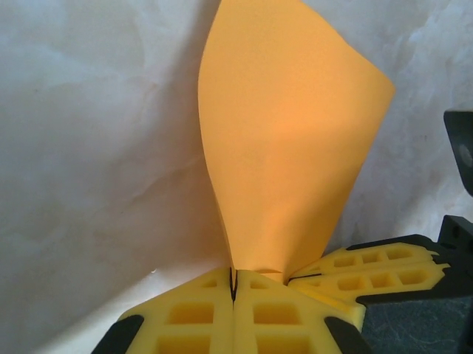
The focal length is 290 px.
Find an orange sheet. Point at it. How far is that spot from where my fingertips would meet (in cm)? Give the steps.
Where the fingertips would meet: at (234, 285), depth ≈ 9.4 cm
Orange sheet: at (293, 103), depth ≈ 12.6 cm
Forward = object depth - fingertip depth = 12.6 - 9.4 = 3.2 cm
Right of the fingertips ≈ 2.6 cm
Down from the fingertips ≈ -6.7 cm
Distance = √(forward² + right² + down²) = √(3.2² + 2.6² + (-6.7)²) = 7.9 cm
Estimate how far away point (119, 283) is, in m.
0.097
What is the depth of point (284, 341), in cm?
5.9
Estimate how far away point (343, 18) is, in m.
0.141
